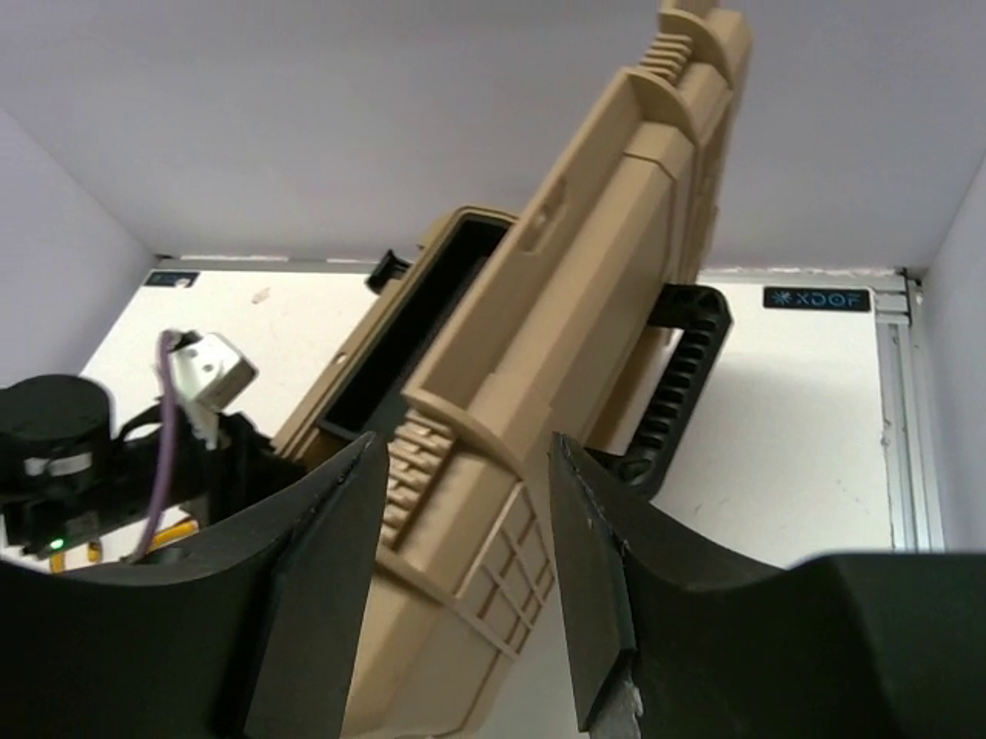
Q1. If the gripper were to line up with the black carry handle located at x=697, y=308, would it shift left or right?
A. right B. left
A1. A. right

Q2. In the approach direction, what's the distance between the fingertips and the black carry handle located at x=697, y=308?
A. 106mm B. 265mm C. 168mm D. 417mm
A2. C. 168mm

